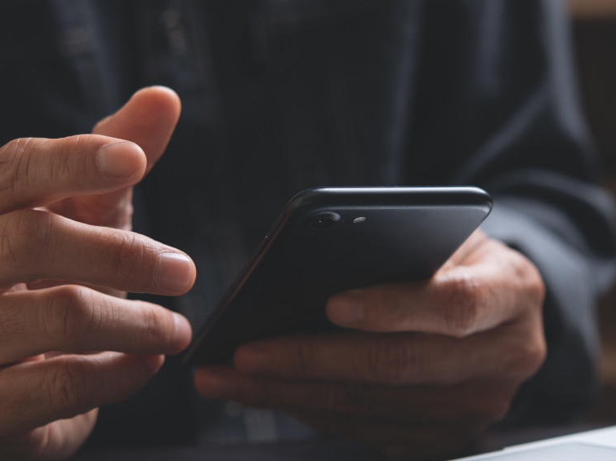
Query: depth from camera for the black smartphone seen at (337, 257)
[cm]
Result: ~55.5 cm
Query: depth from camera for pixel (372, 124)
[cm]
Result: ~91.3 cm
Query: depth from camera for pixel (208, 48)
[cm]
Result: ~86.3 cm
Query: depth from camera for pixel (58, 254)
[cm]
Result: ~54.9 cm
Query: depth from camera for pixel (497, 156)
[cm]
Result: ~94.0 cm
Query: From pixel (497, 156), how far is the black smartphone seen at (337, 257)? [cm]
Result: ~39.9 cm
